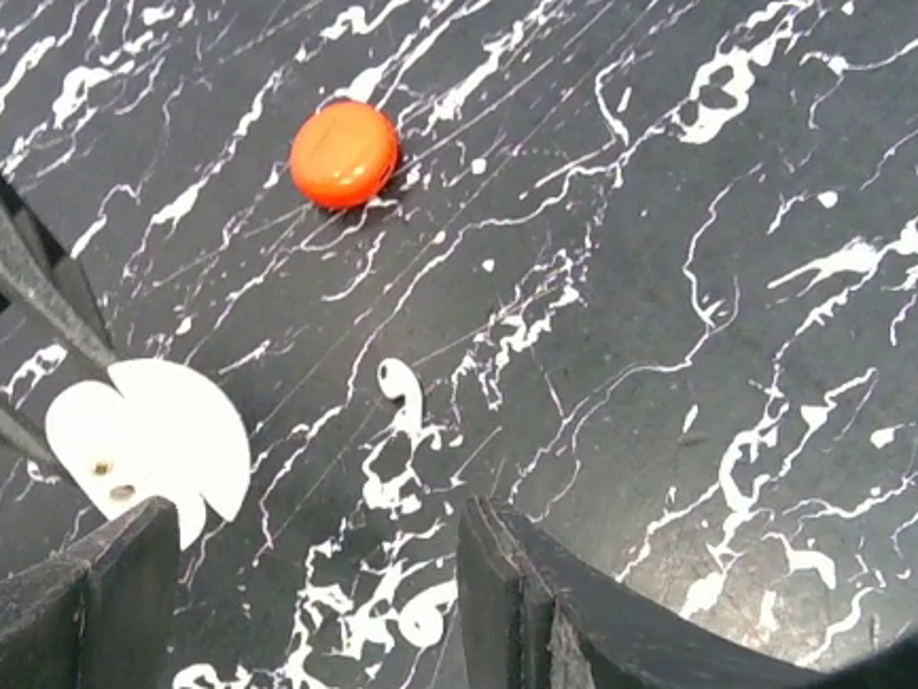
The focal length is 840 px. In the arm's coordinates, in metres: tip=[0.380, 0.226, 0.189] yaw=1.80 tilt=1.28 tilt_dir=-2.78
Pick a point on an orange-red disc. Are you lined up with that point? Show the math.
Orange-red disc: at (344, 153)
Where the gripper would land if it went straight down: (517, 626)
Error right in the picture ≈ -0.056 m
Error up in the picture ≈ 0.201 m
Picture right, in the arm's axes = (cos(yaw), sin(yaw)) = (cos(1.80), sin(1.80)) = (-0.227, 0.974)
Picture up, in the arm's axes = (-sin(yaw), cos(yaw)) = (-0.974, -0.227)
Move = error right · picture right + error up · picture up = -0.056 · (-0.227, 0.974) + 0.201 · (-0.974, -0.227) = (-0.183, -0.100) m
Target = tip + move = (0.380, 0.226) + (-0.183, -0.100) = (0.197, 0.126) m
Length of the move = √((-0.183)² + (-0.100)²) = 0.209 m
Lined up (within 0.02 m)? 0.209 ≥ 0.02, so no
